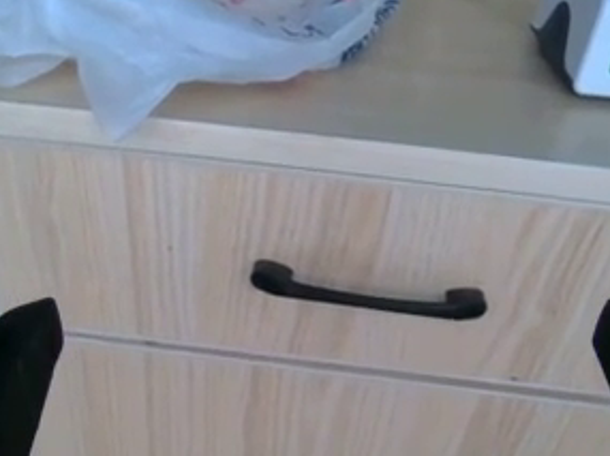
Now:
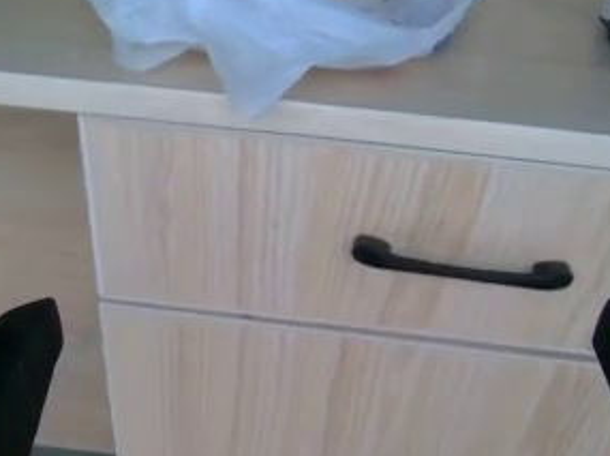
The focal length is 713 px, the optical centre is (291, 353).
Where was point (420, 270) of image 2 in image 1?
[324, 299]
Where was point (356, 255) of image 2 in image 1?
[256, 282]
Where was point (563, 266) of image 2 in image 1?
[477, 295]
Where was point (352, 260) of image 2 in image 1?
[252, 287]
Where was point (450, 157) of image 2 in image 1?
[347, 179]
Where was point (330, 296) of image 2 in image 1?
[235, 323]
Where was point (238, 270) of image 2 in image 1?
[136, 296]
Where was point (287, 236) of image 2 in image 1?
[184, 261]
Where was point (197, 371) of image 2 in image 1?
[106, 398]
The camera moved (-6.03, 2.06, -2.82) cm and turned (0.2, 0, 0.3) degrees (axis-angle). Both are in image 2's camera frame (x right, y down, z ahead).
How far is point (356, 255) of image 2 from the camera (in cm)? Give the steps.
Match in image 1: (256, 282)
Lens distortion: small
Corrected for the turn = (256, 282) rotated by (-0.2, 0, -0.3) degrees = (256, 285)
Disparity in x = 256 - 356 = -100 px
Pixels from centre = 256 - 291 = -35 px
Depth = (focal length * move right - pixels from centre * move ahead) / disparity = (713 * (-6.03) - (-35) * (-2.82)) / (-100) = (-4299.39 - 98.7) / (-100) = -4398.09 / (-100) = 44.0 cm
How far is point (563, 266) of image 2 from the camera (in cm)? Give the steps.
Match in image 1: (477, 295)
Lens distortion: small
Corrected for the turn = (477, 295) rotated by (-0.2, 0, -0.3) degrees = (477, 297)
Disparity in x = 477 - 563 = -86 px
Pixels from centre = 477 - 291 = 186 px
Depth = (focal length * move right - pixels from centre * move ahead) / disparity = (713 * (-6.03) - 186 * (-2.82)) / (-86) = (-4299.39 - (-524.52)) / (-86) = -3774.87 / (-86) = 43.9 cm
